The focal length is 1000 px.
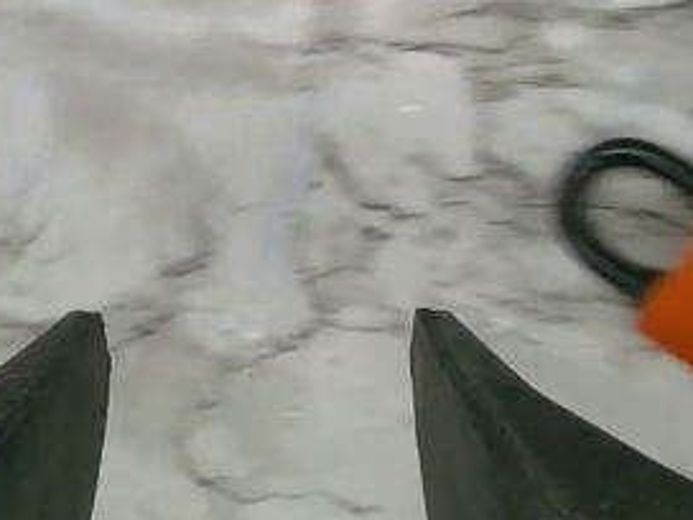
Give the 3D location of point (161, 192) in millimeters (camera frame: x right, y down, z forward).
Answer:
(-50, -18, 270)

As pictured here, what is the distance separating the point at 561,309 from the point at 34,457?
16.1 centimetres

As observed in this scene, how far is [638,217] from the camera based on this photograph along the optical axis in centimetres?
23.4

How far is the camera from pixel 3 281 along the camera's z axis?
11.40 inches

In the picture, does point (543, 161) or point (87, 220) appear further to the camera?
point (87, 220)

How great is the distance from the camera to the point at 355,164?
253mm

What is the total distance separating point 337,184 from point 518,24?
0.195 feet

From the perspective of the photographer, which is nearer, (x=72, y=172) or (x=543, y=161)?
(x=543, y=161)

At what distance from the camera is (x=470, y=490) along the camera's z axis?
0.321 feet

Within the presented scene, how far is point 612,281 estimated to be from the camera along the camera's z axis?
22.9 centimetres

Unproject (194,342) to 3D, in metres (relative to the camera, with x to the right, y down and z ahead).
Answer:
(-0.041, 0.022, 0.273)

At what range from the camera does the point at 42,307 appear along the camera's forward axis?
0.286 metres

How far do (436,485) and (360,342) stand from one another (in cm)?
13.8

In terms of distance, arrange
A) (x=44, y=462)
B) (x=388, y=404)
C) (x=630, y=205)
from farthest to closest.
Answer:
(x=388, y=404), (x=630, y=205), (x=44, y=462)

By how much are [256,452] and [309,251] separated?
0.057 meters

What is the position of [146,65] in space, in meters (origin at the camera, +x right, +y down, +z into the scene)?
(-0.054, -0.053, 0.267)

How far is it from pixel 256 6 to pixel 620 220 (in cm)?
10.6

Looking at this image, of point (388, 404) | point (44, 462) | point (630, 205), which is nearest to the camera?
point (44, 462)

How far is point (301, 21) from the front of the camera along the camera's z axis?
252 mm

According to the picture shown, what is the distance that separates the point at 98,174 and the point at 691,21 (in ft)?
0.518

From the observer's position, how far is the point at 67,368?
0.119m

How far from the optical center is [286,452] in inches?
10.58

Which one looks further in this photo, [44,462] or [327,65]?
[327,65]
